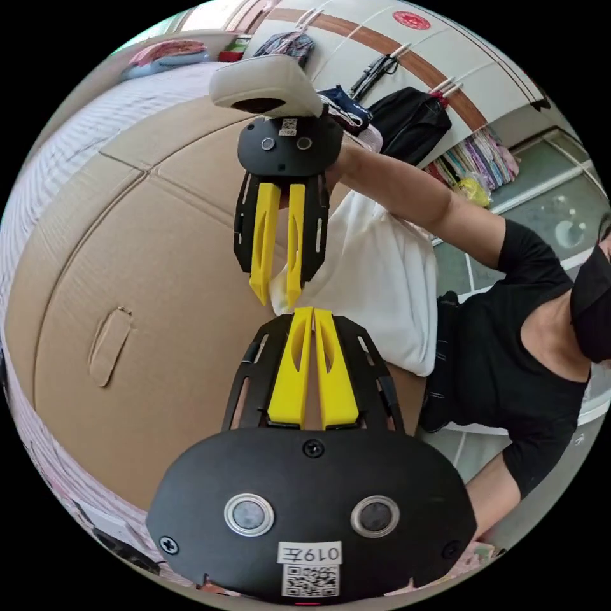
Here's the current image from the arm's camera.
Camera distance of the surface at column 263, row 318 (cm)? 31.4
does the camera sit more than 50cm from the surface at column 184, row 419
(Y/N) N
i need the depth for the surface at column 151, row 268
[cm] 23.9
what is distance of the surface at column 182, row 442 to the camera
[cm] 20.5
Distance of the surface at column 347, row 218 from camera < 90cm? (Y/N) Y
